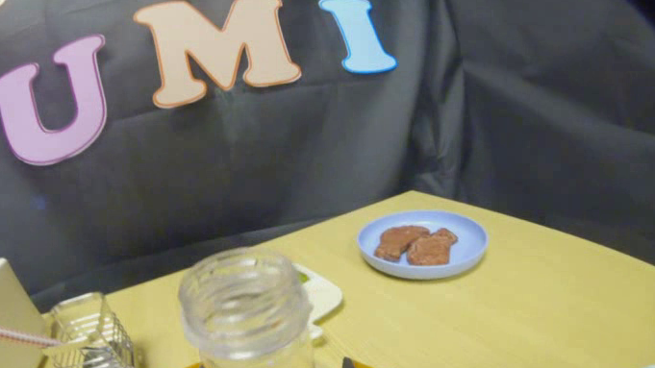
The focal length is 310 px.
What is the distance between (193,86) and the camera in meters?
0.571

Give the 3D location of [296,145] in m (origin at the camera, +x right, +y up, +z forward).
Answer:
(-0.066, 0.099, 0.694)

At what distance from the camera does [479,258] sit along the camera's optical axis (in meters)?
0.367

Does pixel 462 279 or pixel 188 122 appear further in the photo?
pixel 188 122

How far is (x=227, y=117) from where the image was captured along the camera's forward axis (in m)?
0.612

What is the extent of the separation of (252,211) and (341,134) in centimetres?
30.0

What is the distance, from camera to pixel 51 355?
0.143 m

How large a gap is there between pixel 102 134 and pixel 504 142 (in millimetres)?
1133

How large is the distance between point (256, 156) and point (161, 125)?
0.687ft

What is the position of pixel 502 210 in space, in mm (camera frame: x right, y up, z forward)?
(615, -74, 985)

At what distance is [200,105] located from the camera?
22.86 inches

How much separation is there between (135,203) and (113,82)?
29.1 cm

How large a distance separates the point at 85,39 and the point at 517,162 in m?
1.246

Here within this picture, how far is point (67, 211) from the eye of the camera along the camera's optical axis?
46.1 cm

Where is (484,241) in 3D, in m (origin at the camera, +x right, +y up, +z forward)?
(0.224, -0.081, 0.402)

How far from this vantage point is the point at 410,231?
0.470 m

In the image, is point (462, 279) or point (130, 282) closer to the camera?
point (462, 279)

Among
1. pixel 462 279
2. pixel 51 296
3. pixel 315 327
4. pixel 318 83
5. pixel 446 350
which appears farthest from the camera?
pixel 318 83

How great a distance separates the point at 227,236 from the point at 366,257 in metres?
0.350

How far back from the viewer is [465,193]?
1044mm

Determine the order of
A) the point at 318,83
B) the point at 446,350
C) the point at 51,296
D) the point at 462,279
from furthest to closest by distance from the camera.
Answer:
the point at 318,83, the point at 51,296, the point at 462,279, the point at 446,350

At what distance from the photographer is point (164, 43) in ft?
1.749

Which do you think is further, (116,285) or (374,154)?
(374,154)
